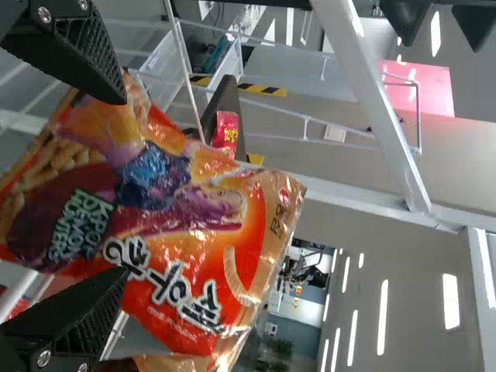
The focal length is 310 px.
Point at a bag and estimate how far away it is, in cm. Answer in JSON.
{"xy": [111, 189], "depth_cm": 19.7}
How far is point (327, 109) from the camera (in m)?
1.880
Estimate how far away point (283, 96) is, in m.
1.998
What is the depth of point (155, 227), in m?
0.197
